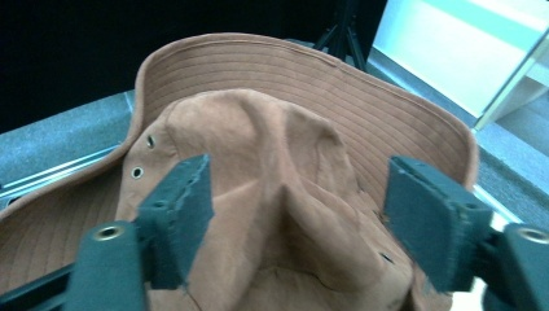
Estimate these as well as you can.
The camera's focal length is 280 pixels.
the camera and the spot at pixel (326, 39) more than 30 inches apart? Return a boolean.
True
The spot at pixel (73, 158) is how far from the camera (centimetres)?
124.3 centimetres from the camera.
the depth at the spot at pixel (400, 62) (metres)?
About 1.583 metres.
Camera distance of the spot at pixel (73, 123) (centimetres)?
I'd say 137.6 centimetres.
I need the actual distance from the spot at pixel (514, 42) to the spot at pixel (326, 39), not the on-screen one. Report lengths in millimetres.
Somewhere around 798 millimetres.
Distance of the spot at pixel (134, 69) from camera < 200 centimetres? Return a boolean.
True
